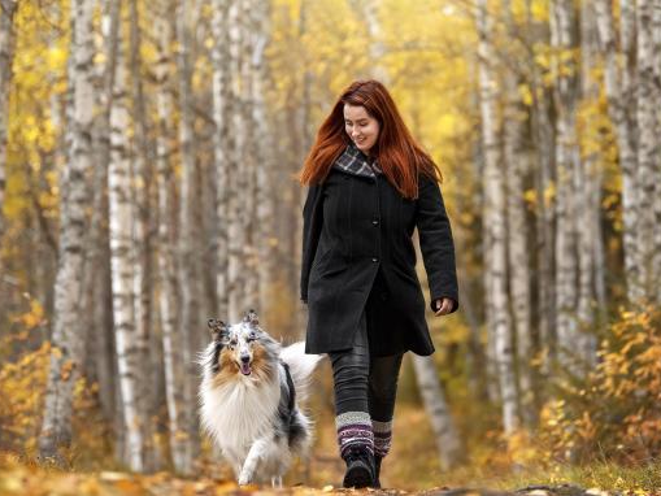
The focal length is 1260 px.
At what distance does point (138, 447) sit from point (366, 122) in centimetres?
1070

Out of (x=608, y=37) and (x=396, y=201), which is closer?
(x=396, y=201)

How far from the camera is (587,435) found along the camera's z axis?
12.0 meters

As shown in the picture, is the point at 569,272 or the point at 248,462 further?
the point at 569,272

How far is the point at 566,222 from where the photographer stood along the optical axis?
19107mm

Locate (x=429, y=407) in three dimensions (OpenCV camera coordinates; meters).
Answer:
(1.77, 2.85, 22.69)

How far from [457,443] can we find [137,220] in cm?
752

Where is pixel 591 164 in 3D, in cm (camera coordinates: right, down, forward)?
(409, -131, 1989)

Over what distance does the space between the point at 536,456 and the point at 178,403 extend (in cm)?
790

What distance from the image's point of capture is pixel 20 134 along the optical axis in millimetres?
25791

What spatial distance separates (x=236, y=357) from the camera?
8.94 m

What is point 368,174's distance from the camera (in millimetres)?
7656

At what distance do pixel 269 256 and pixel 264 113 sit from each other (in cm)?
546

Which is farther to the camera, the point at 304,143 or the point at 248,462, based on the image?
the point at 304,143

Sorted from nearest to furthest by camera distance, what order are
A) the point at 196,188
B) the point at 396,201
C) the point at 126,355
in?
the point at 396,201 → the point at 126,355 → the point at 196,188

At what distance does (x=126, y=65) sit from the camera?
746 inches

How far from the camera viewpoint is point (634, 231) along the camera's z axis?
621 inches

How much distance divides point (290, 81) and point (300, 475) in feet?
50.4

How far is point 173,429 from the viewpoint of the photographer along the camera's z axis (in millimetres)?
19276

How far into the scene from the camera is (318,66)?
79.1 feet

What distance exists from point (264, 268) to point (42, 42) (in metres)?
7.68

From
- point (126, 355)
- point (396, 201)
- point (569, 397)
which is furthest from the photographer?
point (126, 355)

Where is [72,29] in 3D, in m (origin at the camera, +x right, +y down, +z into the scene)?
(-2.92, -2.47, 14.21)
